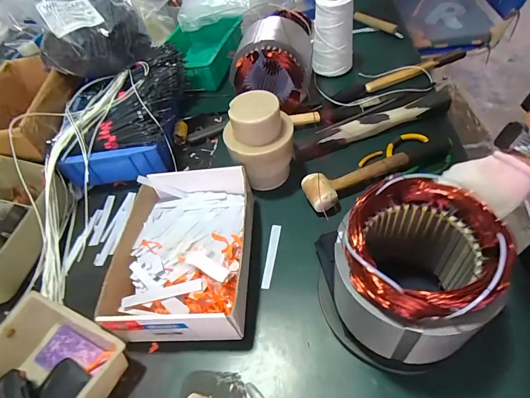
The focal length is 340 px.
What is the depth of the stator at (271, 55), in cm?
69.2
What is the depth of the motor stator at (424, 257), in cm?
36.1
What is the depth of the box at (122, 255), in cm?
49.6
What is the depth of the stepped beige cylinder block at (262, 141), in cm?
56.0
